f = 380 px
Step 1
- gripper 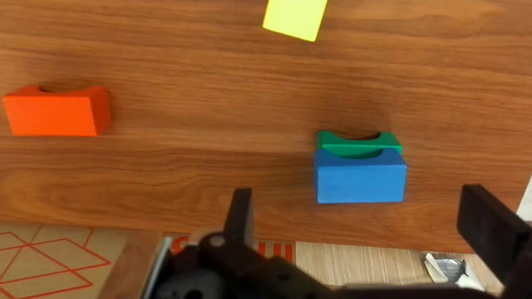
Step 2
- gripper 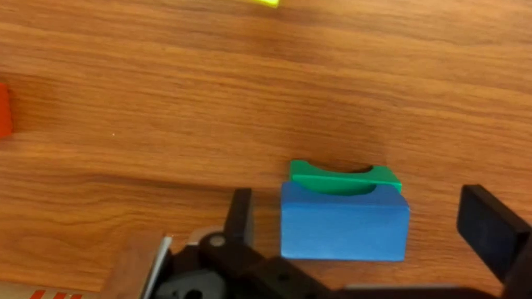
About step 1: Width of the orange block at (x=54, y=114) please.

Around 0.033 m, I'd say.

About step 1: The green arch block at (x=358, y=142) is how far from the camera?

Close to 0.300 m.

